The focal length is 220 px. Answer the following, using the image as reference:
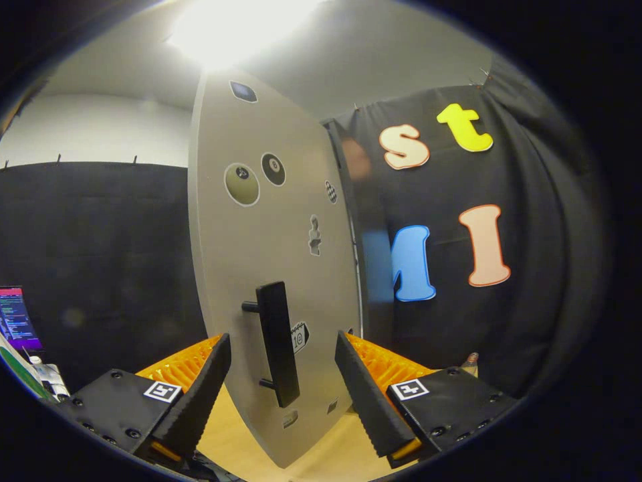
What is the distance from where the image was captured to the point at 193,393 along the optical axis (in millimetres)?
58

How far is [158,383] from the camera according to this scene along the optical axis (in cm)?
5.3

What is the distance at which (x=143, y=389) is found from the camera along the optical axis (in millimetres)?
44

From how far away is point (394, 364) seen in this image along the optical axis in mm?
96

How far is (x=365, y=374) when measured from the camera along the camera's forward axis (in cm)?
8.7

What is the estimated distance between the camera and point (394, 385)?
0.227ft

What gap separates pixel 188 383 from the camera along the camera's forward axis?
6.7cm

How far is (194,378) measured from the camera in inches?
2.85

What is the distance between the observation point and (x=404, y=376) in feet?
0.273

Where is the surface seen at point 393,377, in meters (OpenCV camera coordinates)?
(0.040, 0.076, 0.084)

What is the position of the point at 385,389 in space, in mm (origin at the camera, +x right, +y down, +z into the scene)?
(33, 76, 75)
